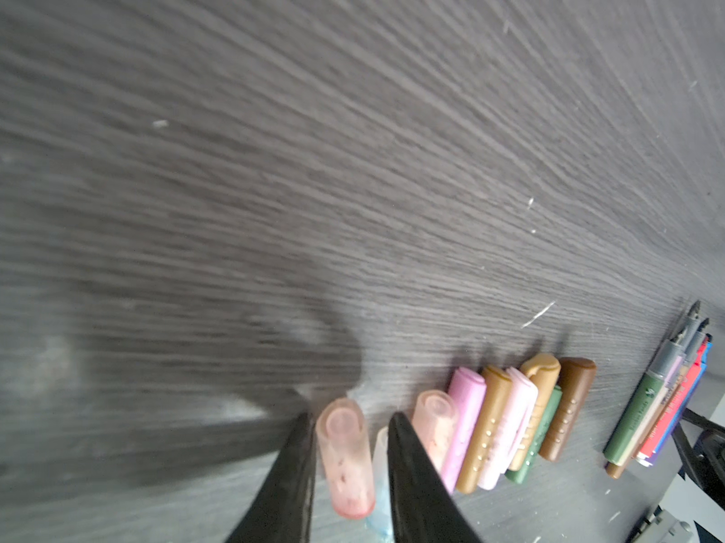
### Tell me how far into the scene the pale pink cap near (344,465) sits, measured from the camera. Measure in cm. Roughly is fine.
10 centimetres

### Tell me the distance between the pale pink cap near (344,465) and pixel (668,202). Measure in cm. Roughly is fine.
22 centimetres

### Can you tell me whether pixel (425,328) or pixel (642,486) is closer to the camera?
Pixel (425,328)

### What is the direct line distance between pixel (303,129) and pixel (642,486), in cm? Roughly is fine.
63 centimetres

### hey which is further back, pixel (303,129) or pixel (517,461)
Pixel (517,461)

### How far is it from pixel (425,328) over to pixel (318,204), in cm? Roughly is fine.
6 centimetres

### Estimate how far from the lens pixel (377,494) is. Measure in cm. Roughly is fine.
12 centimetres

